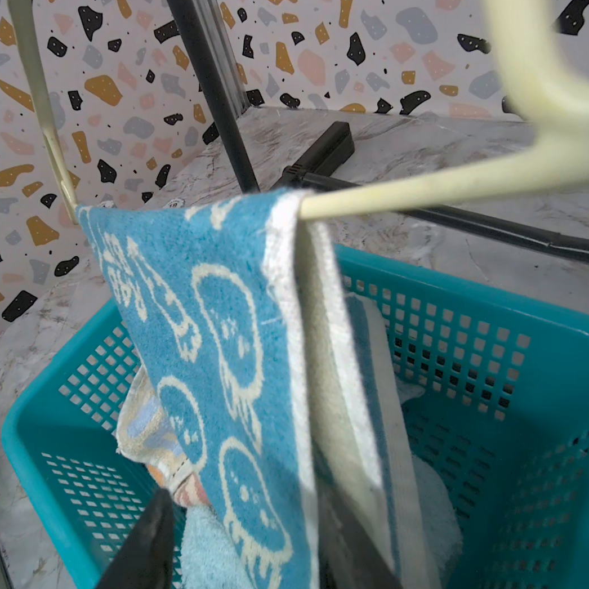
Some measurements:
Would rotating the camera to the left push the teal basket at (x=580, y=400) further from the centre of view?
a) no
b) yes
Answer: b)
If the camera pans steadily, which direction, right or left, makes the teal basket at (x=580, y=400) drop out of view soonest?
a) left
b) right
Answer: a)
